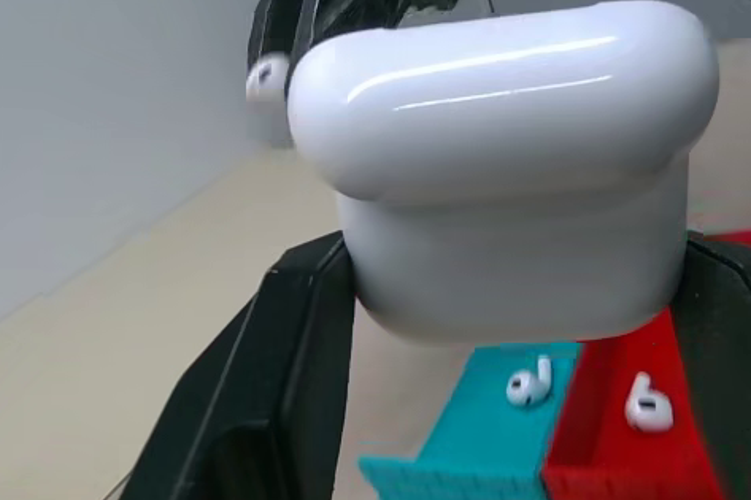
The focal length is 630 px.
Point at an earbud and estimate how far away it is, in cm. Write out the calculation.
Location: (529, 389)
Endpoints: (508, 400), (551, 372)
Apparent size = √((551 - 508)² + (400 - 372)²) = 51 px
Physical size ≈ 2.2 cm
Distance = focal length × physical size / apparent size = 630 × 2.2 / 51 = 27.2 cm
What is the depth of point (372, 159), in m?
0.073
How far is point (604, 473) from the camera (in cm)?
18.2
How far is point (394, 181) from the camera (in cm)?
7.5
